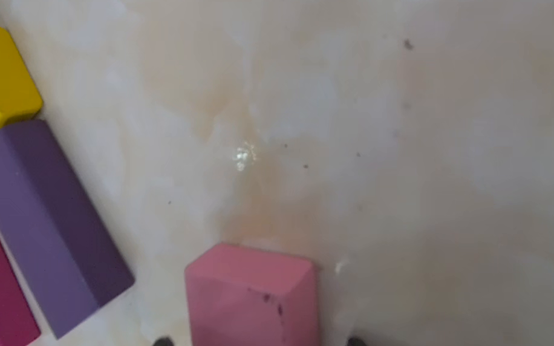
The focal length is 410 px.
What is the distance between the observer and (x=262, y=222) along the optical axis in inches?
4.23

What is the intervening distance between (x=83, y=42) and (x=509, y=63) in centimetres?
11.5

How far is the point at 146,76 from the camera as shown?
114 mm

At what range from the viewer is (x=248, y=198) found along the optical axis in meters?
0.108

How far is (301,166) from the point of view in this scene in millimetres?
99

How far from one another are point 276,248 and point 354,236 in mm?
22

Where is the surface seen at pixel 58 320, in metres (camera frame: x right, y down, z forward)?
(-0.069, 0.043, 0.130)

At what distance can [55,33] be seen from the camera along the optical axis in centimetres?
12.7

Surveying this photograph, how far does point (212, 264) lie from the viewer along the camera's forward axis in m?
0.099

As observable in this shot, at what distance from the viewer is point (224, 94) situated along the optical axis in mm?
104

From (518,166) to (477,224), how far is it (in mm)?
13

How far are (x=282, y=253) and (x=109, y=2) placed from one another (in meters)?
0.083

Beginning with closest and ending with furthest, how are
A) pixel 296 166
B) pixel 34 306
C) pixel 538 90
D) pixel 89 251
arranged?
pixel 538 90 < pixel 296 166 < pixel 89 251 < pixel 34 306

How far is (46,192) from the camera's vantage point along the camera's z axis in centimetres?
12.4

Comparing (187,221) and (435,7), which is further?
(187,221)

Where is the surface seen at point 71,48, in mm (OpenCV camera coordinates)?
(-66, -37, 125)

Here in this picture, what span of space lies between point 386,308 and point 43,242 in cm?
10.1

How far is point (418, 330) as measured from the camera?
0.095 meters

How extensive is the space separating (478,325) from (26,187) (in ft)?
0.413

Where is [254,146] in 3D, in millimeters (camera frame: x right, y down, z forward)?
(-6, -7, 103)

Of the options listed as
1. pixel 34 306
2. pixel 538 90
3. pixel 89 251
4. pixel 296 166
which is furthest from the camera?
pixel 34 306

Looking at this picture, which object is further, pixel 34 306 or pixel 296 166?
pixel 34 306

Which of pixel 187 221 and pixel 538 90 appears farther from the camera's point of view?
pixel 187 221
